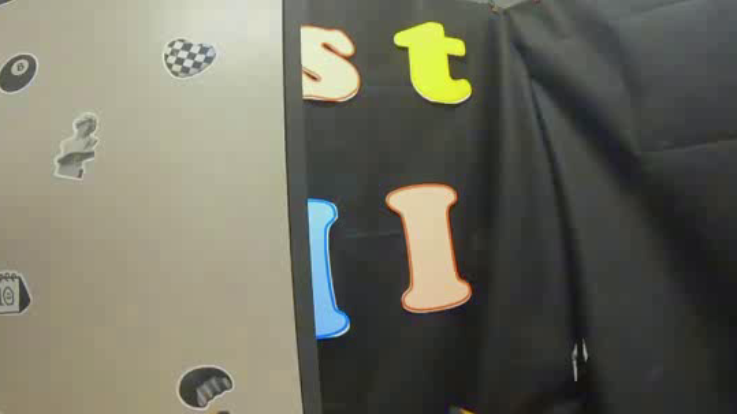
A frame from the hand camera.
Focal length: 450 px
[request] Which of these is closer to the viewer: pixel column 290, row 288 or pixel column 342, row 176?
[reply] pixel column 290, row 288
[request] How far back from the lens is pixel column 352, row 100 (metres)? Leave out the unit.
[reply] 1.018
[request] Measure how much further back pixel column 492, row 310 is relative to pixel column 93, row 70. Use metres. Leave out the unit.
[reply] 0.728
[request] Which of pixel column 248, row 200 or pixel column 533, row 238 is the shorter distance from the camera?
[reply] pixel column 248, row 200
[request] Find the distance between pixel column 342, row 176 and pixel column 248, row 200. Use metres. Leave out the unit.
[reply] 0.671
[request] Estimate the real-world distance between pixel column 290, row 288 and pixel column 533, row 238. Use metres. Leave out the unit.
[reply] 0.870
[request] Estimate the real-world distance between pixel column 93, row 70 and pixel column 352, row 100. Use metres. Leave out the unit.
[reply] 0.780
